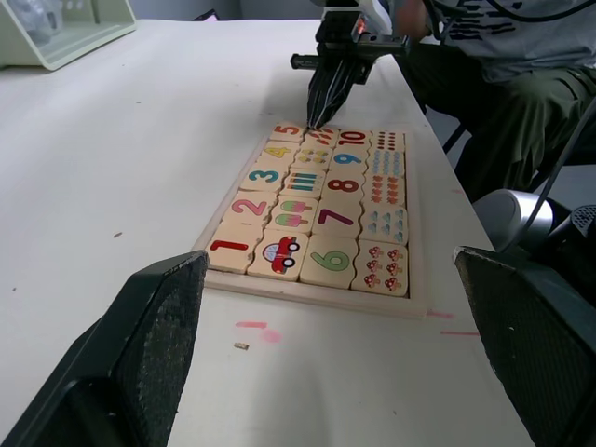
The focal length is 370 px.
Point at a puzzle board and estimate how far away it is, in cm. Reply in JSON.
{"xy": [315, 225], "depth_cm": 22.3}
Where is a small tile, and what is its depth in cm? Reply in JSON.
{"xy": [382, 263], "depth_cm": 20.0}
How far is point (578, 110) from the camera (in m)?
0.844
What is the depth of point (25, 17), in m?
0.522
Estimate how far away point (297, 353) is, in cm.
16.2
